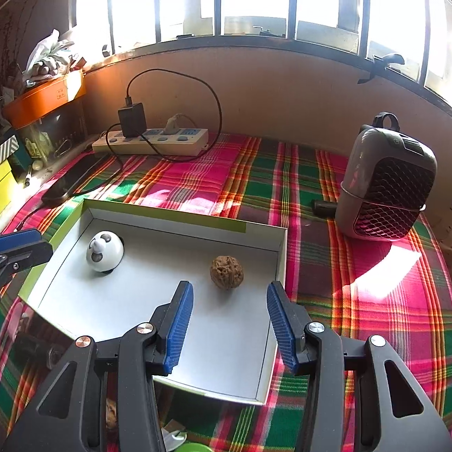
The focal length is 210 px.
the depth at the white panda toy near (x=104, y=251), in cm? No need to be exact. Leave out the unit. 19
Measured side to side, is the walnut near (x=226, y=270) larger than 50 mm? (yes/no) No
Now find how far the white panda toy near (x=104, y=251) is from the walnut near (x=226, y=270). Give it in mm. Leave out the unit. 124
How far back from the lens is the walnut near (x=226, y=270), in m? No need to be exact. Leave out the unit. 0.17
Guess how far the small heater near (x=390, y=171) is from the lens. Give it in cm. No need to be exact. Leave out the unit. 15
